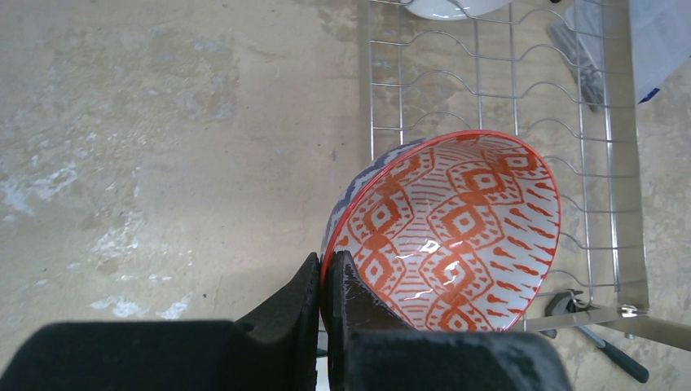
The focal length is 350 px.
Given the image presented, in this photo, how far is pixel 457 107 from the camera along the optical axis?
1.236ft

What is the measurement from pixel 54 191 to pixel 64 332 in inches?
12.22

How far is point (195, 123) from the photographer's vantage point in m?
0.301

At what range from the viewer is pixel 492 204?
0.178 m

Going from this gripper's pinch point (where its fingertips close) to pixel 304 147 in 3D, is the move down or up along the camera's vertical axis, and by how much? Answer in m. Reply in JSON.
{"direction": "up", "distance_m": 0.072}

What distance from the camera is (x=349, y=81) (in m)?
0.344

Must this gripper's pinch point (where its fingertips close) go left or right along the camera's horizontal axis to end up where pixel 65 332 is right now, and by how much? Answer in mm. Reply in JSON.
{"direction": "left", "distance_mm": 20}

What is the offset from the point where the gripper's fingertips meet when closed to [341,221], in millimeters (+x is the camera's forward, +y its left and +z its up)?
(-20, -4, 17)

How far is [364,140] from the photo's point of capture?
0.344 meters

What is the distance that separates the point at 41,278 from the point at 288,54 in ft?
0.887

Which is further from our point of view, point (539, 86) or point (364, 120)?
point (539, 86)

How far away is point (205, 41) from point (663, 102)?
577 millimetres

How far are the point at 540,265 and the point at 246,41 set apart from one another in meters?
0.296

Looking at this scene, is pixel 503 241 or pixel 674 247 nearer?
pixel 503 241

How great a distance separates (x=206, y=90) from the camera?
1.000ft

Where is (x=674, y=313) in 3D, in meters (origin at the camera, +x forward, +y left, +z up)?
(0.451, -0.421, -0.149)

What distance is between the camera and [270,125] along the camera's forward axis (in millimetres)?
319

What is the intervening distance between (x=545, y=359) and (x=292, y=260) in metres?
0.296

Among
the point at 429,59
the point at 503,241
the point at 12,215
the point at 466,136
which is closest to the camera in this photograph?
the point at 466,136

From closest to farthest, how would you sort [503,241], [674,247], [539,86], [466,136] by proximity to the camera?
[466,136] → [503,241] → [539,86] → [674,247]

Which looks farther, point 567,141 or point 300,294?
point 567,141

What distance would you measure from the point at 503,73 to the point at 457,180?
0.941 feet

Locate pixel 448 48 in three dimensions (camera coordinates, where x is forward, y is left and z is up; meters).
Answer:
(0.378, -0.106, 0.163)

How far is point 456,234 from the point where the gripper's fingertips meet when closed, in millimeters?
76

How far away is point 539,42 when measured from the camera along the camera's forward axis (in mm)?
415

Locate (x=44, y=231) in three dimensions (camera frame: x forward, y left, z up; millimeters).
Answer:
(265, 235, -25)

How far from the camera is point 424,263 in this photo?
189 mm
